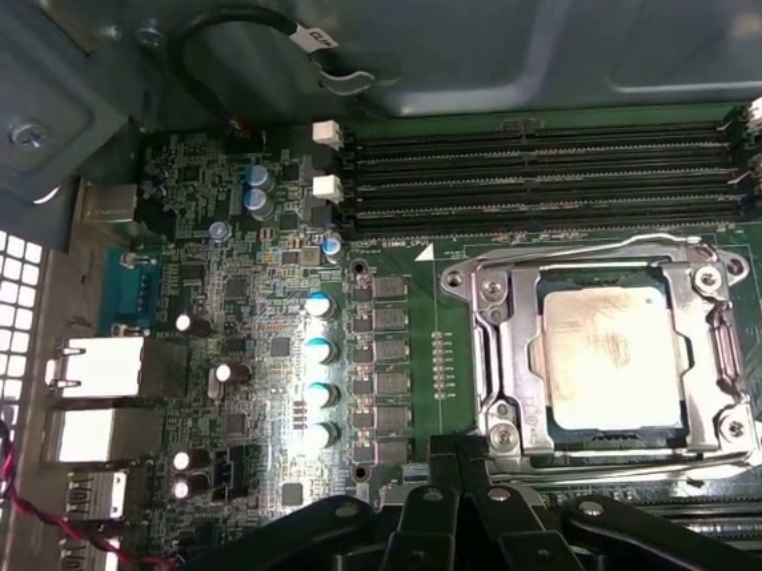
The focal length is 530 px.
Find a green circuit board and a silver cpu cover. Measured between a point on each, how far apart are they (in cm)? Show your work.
Green circuit board: at (249, 281), depth ≈ 18.3 cm
Silver cpu cover: at (608, 378), depth ≈ 16.2 cm
Gap in the image plane ≈ 12.0 cm
Depth gap = 18.3 - 16.2 = 2.1 cm
Straight-line distance = sqrt(gap in the image plane^2 + depth gap^2) = sqrt(12.0^2 + 2.1^2) = 12.2 cm
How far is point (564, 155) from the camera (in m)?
0.188
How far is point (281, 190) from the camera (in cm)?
19.1
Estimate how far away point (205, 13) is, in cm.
13.9
